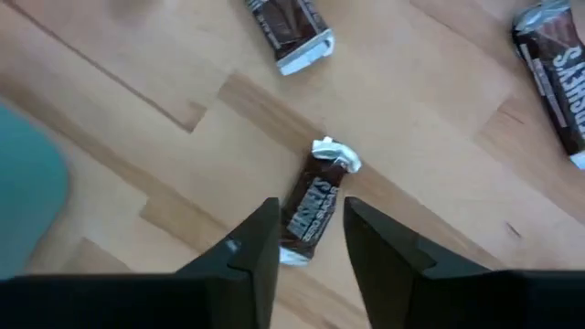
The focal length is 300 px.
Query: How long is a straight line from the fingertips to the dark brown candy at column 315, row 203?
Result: approx. 4.7 cm
